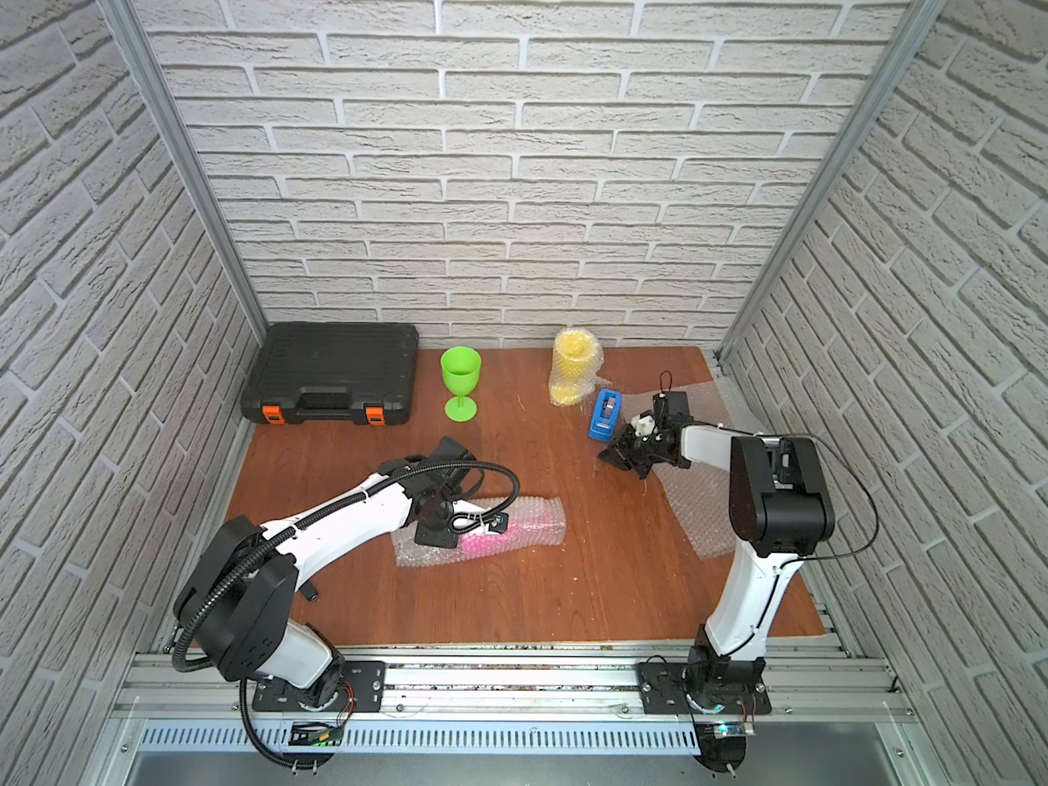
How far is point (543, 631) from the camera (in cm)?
81.4
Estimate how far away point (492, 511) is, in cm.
74.3
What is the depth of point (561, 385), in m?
1.107
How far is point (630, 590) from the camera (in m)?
0.858
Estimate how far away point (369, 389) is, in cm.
104.8
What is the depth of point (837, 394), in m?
0.880
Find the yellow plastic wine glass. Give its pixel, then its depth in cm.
(574, 349), 105.3 cm
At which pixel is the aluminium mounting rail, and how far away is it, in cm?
(456, 697), 75.0 cm
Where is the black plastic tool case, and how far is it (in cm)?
(305, 371), 109.9 cm
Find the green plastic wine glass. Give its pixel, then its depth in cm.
(460, 366), 103.3 cm
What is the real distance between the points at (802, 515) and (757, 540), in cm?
5.8
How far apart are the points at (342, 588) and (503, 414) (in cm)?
49.8
